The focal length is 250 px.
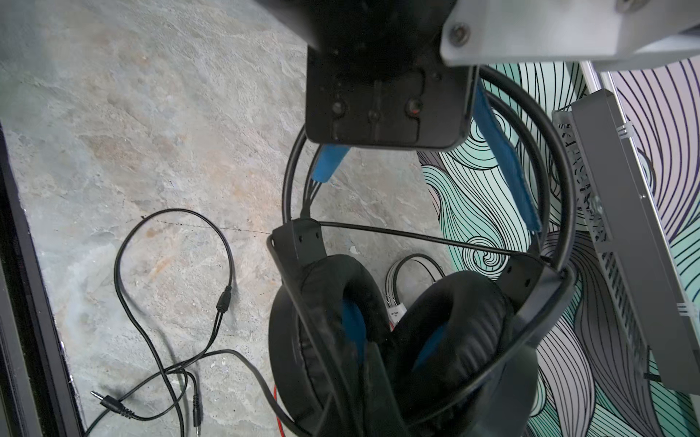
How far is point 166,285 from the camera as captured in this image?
322 millimetres

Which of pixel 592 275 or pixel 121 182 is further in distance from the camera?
pixel 592 275

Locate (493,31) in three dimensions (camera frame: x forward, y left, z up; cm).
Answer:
(7.2, -3.9, 5.0)

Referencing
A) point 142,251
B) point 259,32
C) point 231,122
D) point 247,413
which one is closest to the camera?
point 142,251

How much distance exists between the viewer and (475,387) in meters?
0.11

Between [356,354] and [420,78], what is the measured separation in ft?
0.30

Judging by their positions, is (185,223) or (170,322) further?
(185,223)

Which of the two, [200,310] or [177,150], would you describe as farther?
[177,150]

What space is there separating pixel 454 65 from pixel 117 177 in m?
0.42

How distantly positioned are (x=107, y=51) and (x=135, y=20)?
67 millimetres

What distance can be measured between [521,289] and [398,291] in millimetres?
437

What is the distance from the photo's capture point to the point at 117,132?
12.82 inches

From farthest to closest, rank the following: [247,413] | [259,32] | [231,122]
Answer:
[259,32] → [231,122] → [247,413]

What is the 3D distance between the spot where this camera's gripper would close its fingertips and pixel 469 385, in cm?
5.3

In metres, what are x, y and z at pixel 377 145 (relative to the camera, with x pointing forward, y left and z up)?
(0.099, -0.007, 0.026)

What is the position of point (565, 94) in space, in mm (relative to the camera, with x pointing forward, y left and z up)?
(473, -394, 218)

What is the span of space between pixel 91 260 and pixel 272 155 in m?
0.27

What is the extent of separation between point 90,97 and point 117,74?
0.152ft

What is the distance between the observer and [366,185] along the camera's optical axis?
0.57m

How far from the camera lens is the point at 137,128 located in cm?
33.8

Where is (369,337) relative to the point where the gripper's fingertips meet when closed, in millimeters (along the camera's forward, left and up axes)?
(89, -8, -35)

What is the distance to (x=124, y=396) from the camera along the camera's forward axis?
11.04 inches

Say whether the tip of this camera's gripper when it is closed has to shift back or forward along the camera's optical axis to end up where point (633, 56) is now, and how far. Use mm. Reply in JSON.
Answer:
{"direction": "back", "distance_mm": 18}

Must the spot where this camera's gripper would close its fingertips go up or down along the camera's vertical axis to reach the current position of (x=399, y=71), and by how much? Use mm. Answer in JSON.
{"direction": "up", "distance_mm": 98}

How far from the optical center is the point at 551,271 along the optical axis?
129 mm

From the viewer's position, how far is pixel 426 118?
0.09 m

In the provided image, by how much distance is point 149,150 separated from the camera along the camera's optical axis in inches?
13.45
